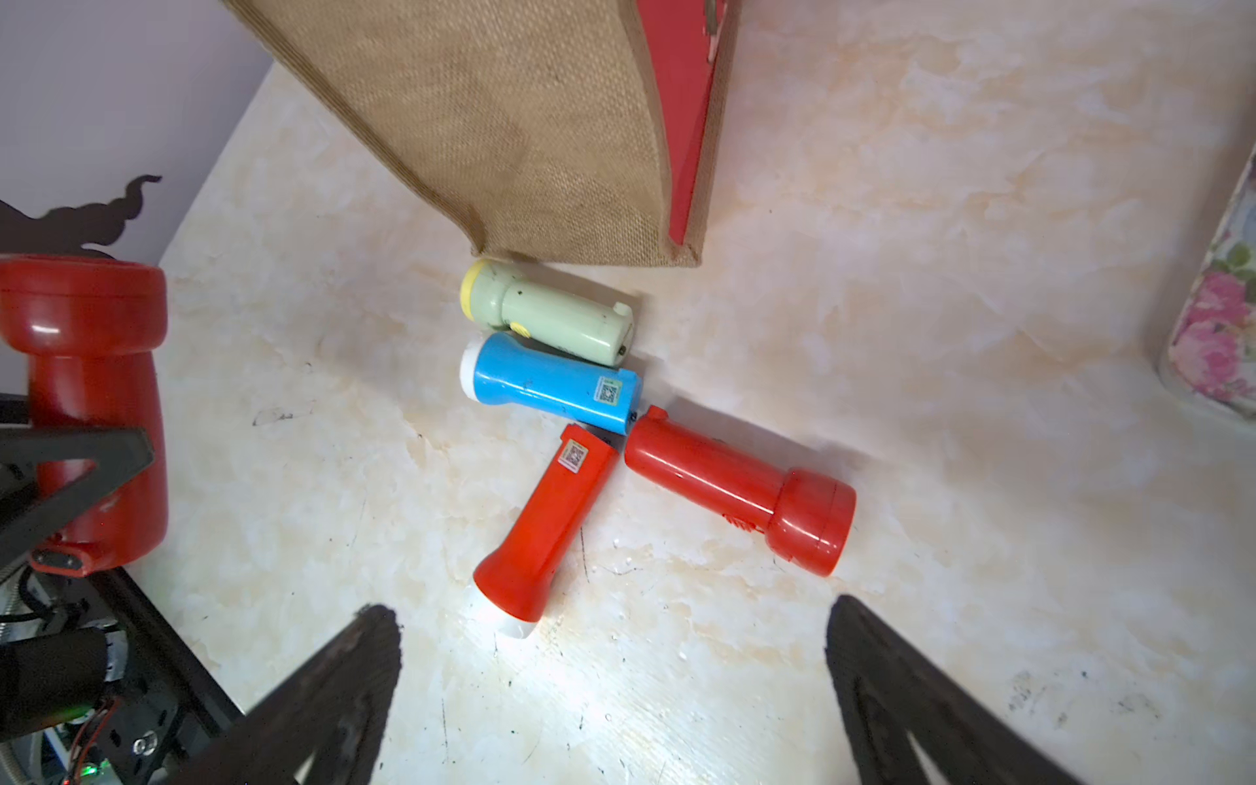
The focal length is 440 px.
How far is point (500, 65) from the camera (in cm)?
19.2
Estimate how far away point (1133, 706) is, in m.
0.20
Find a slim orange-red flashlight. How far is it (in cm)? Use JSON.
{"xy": [543, 524], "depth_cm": 26.4}
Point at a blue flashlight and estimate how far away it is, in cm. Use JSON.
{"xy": [553, 383], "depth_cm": 28.4}
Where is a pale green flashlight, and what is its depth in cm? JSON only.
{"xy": [551, 319], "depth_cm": 29.5}
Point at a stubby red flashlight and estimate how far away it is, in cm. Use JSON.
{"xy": [736, 490], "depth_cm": 23.6}
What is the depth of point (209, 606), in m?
0.36
